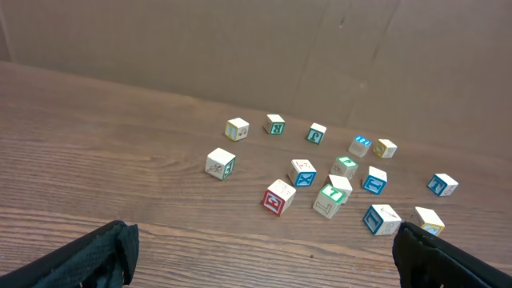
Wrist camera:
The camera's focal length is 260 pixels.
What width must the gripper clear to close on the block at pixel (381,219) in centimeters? 4.1 cm
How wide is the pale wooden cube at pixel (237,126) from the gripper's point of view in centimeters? 4.0 cm
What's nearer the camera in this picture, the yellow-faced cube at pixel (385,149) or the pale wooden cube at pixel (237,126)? The pale wooden cube
